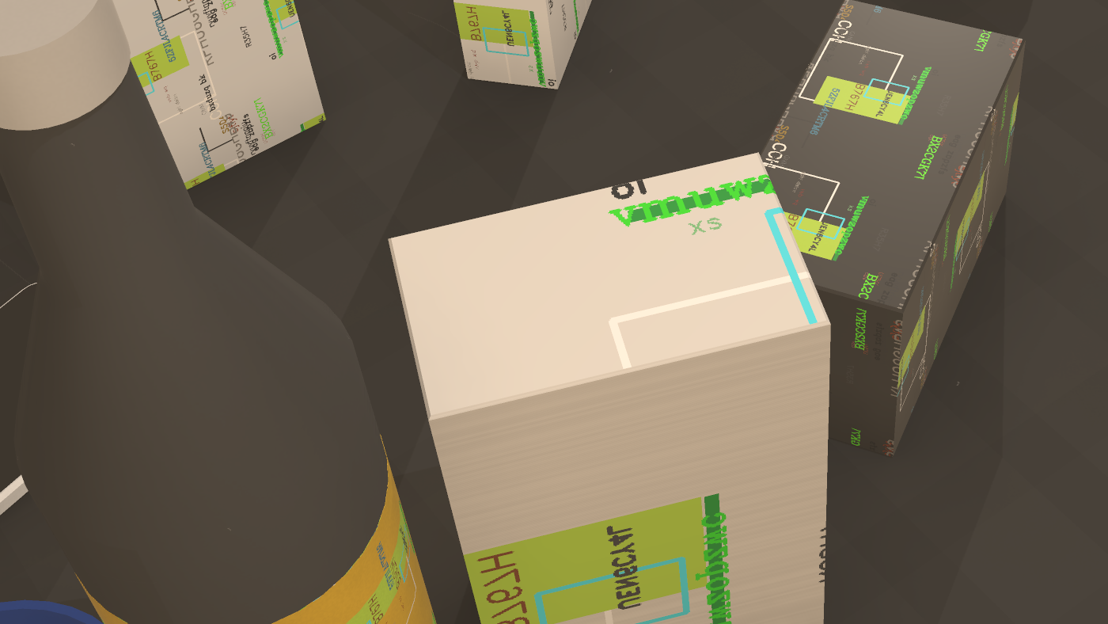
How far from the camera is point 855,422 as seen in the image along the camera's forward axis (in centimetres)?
58.9

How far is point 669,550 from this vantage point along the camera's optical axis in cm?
49.0

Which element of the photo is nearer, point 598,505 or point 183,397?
point 183,397

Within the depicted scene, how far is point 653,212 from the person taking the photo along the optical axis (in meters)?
0.458

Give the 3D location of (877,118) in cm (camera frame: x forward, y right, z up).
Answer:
(58.8, 10.3, 6.2)

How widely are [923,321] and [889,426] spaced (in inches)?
1.38

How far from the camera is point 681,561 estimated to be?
1.627ft

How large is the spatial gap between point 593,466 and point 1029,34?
344 mm

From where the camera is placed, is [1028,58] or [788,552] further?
[1028,58]

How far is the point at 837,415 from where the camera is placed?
59.1 centimetres

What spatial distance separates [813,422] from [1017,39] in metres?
0.205

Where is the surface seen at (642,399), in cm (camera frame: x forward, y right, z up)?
(43.7, 2.1, -2.1)

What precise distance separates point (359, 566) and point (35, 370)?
0.287 feet

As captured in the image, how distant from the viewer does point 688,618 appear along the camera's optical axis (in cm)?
51.9

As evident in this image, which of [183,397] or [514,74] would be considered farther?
[514,74]

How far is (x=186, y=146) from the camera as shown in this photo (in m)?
0.690

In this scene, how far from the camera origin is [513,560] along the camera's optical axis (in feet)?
1.565
